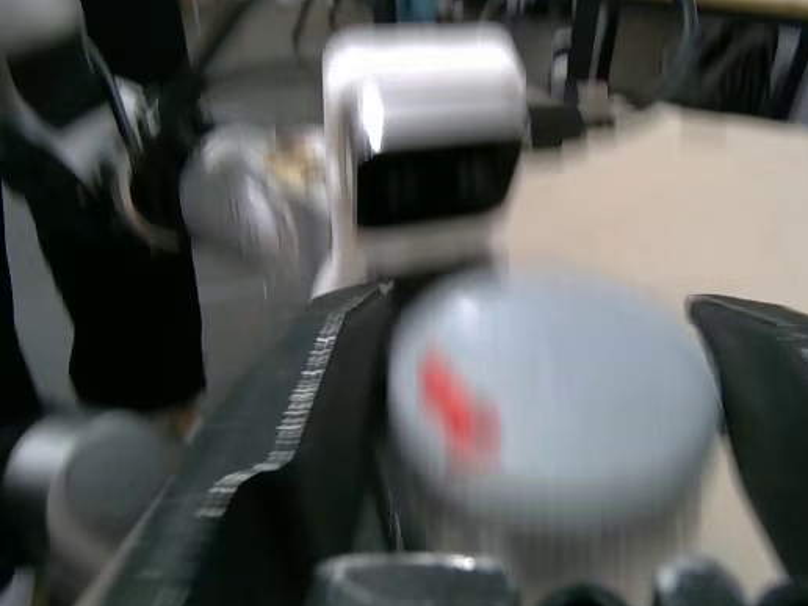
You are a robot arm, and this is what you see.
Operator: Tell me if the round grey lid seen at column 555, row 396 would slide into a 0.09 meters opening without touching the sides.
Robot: yes
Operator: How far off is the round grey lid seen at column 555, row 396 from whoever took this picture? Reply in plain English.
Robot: The distance from the camera to the round grey lid seen at column 555, row 396 is 8.4 centimeters.
